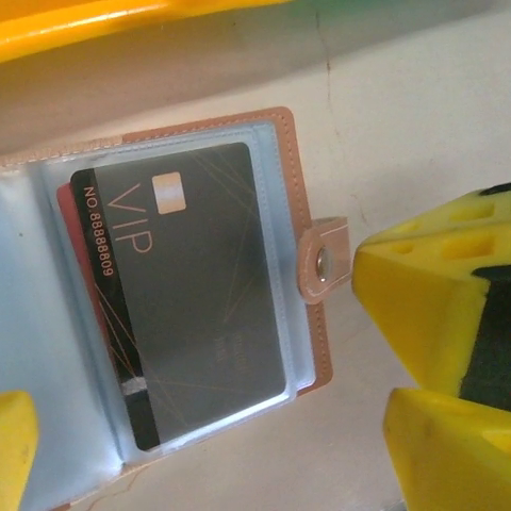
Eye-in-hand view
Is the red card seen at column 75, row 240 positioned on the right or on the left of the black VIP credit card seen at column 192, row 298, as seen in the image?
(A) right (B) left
B
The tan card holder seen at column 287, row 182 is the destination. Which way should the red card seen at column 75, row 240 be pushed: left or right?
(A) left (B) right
B
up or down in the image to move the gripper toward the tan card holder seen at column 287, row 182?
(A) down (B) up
B
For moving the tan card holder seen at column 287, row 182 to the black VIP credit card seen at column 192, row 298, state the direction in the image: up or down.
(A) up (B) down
B
